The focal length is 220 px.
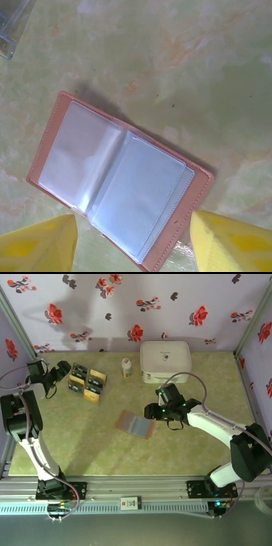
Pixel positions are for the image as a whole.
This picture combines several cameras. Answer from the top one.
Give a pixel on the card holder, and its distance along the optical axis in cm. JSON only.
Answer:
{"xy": [116, 181], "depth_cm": 20.3}

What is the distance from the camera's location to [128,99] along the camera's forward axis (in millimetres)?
205

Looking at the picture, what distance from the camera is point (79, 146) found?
21.3cm

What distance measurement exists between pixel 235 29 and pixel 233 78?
0.037 m

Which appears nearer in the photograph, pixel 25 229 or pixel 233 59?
pixel 25 229

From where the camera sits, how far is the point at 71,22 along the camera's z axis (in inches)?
9.30

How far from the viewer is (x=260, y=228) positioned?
0.241 feet

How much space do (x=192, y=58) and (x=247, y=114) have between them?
0.200 ft

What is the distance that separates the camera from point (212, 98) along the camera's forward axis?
0.568 feet

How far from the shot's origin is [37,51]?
10.19 inches

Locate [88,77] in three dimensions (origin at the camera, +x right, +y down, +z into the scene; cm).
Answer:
(-4.9, -6.0, 22.6)

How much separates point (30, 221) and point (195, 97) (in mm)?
235

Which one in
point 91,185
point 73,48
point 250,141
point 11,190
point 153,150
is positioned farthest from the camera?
point 11,190

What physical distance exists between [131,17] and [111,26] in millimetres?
22

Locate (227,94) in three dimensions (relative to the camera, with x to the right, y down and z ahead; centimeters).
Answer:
(6.9, -3.1, 16.9)

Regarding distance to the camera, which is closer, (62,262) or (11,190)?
(62,262)

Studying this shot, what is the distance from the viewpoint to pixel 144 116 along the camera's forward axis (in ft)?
0.649

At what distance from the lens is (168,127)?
18.9cm
